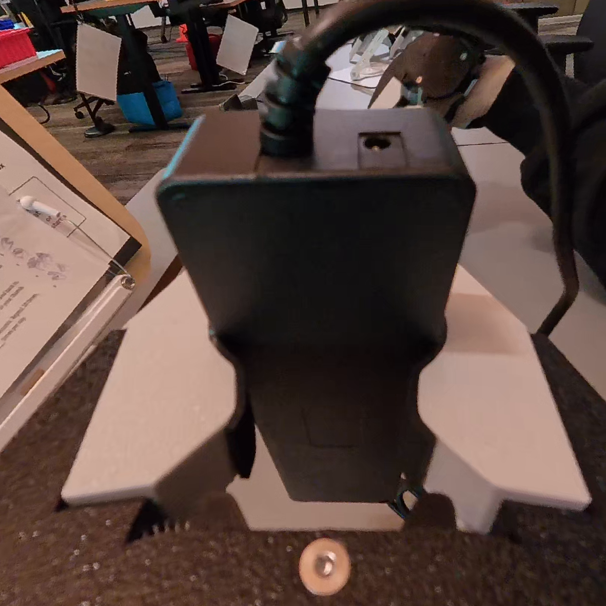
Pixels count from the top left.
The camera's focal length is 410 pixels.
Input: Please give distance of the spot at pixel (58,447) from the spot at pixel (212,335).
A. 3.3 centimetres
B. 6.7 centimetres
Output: A
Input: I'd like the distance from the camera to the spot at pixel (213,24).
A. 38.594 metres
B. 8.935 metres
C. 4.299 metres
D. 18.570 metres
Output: C
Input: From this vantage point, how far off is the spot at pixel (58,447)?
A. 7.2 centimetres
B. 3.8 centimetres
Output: A
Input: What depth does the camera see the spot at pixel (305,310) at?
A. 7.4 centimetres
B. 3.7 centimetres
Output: A
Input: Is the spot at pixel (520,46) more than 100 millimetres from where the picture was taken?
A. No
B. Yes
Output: A
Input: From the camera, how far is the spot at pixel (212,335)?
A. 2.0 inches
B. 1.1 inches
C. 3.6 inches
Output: C
